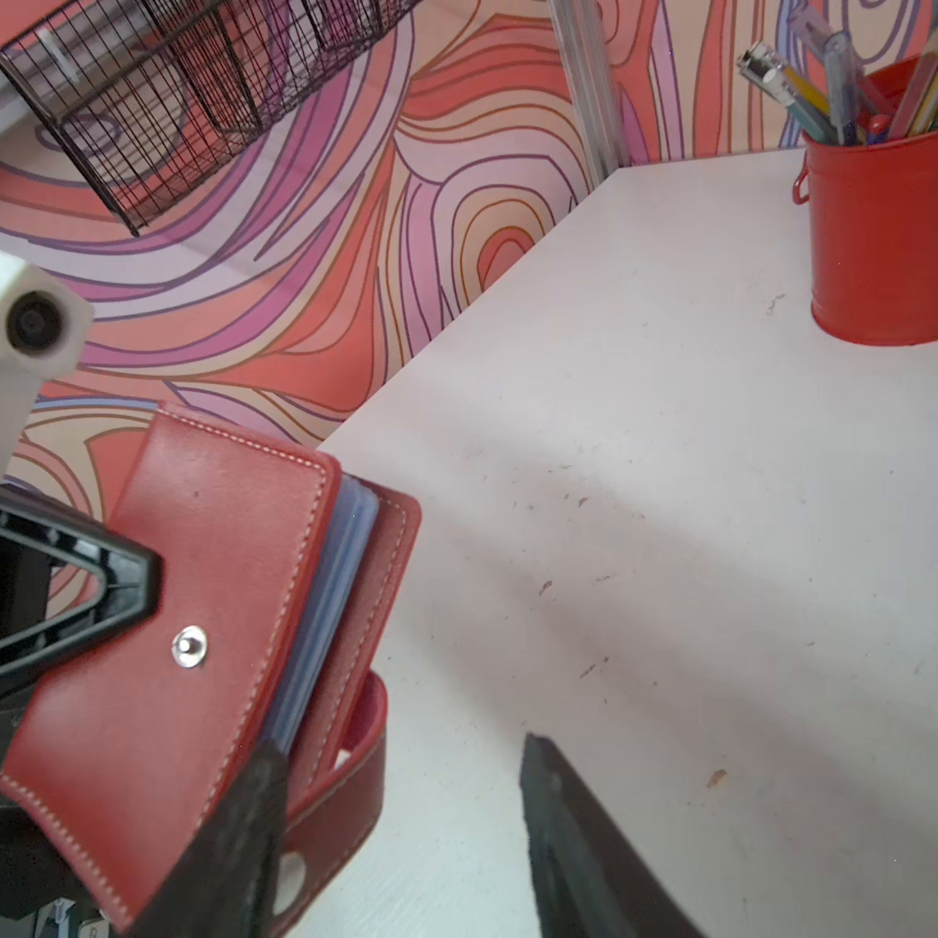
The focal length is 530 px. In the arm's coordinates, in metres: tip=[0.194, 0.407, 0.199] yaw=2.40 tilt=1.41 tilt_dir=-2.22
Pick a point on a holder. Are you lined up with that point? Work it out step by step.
Holder: at (196, 609)
Where the gripper would land, going straight down: below the picture
Gap right in the picture ≈ -0.046 m
Gap up in the picture ≈ 0.040 m
Picture right, in the arm's axes = (cos(yaw), sin(yaw)) = (cos(2.40), sin(2.40)) = (-0.737, 0.675)
Picture up, in the arm's axes = (-sin(yaw), cos(yaw)) = (-0.675, -0.737)
Move = gap right × picture right + gap up × picture up = -0.046 × (-0.737, 0.675) + 0.040 × (-0.675, -0.737) = (0.007, -0.061) m
Goal = tip + move = (0.194, 0.407) + (0.007, -0.061) = (0.201, 0.346) m
Length of the move = √(0.007² + (-0.061)²) = 0.061 m
Lined up (within 0.02 m)? 0.061 ≥ 0.02, so no
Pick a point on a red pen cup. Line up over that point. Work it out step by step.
Red pen cup: at (911, 236)
Where the gripper would land, going straight down: below the picture
Gap right in the picture ≈ 0.248 m
Gap up in the picture ≈ 0.237 m
Picture right, in the arm's axes = (cos(yaw), sin(yaw)) = (cos(2.40), sin(2.40)) = (-0.737, 0.675)
Picture up, in the arm's axes = (-sin(yaw), cos(yaw)) = (-0.675, -0.737)
Move = gap right × picture right + gap up × picture up = 0.248 × (-0.737, 0.675) + 0.237 × (-0.675, -0.737) = (-0.343, -0.007) m
Goal = tip + move = (0.194, 0.407) + (-0.343, -0.007) = (-0.149, 0.400) m
Length of the move = √((-0.343)² + (-0.007)²) = 0.343 m
Lined up before the move (within 0.02 m)? 0.343 ≥ 0.02, so no
